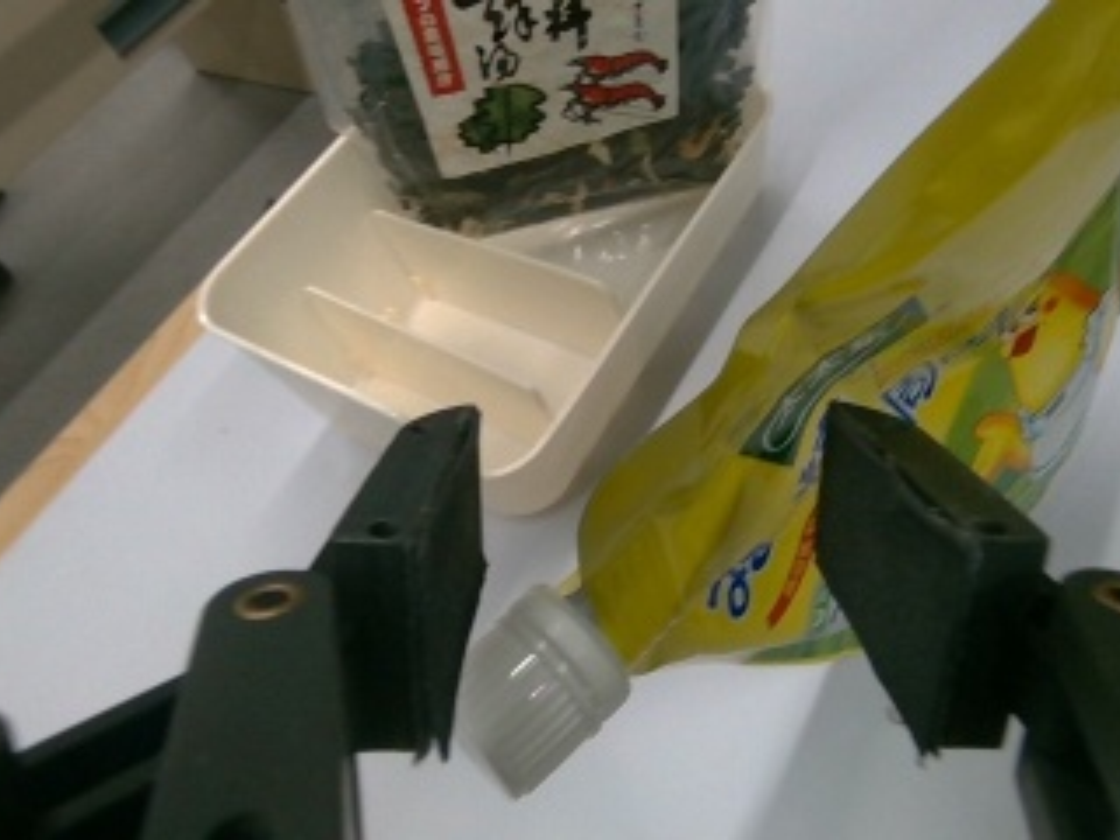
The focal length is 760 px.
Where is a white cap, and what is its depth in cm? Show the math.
Pixel: (544, 684)
Opposite edges: (472, 750), (596, 627)
Size in the image = sqrt((596 - 472)**2 + (750 - 627)**2) = 175 px
True size ~ 2.3 cm
Depth = focal length * true size / size in the image = 760 * 2.3 / 175 = 10.0 cm
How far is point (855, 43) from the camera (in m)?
0.407
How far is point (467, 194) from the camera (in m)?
0.319
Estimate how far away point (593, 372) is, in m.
0.273
